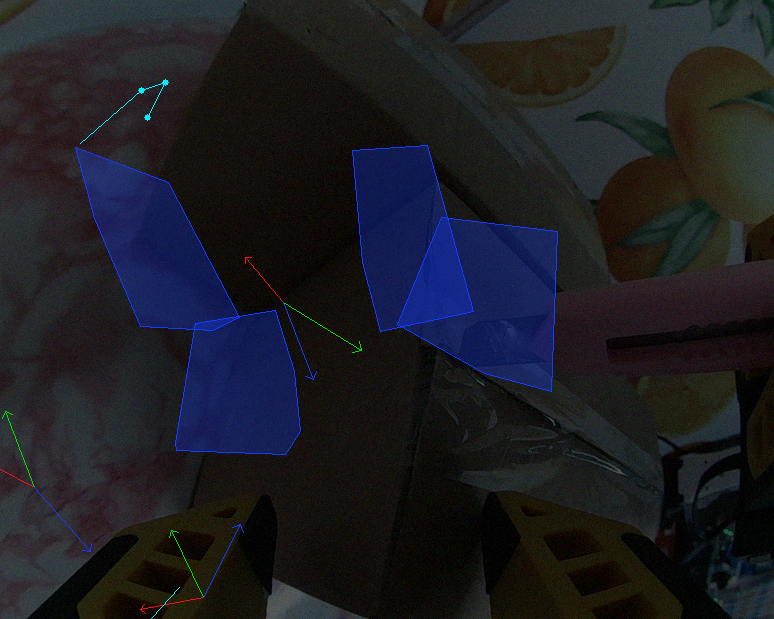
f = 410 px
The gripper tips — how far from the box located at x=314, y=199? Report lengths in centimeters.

About 11.5 cm.

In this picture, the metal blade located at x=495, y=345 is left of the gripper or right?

Right, I think.

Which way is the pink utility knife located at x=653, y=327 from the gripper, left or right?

Hmm, right.

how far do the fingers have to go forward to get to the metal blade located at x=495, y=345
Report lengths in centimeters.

About 1.8 cm along the axis.

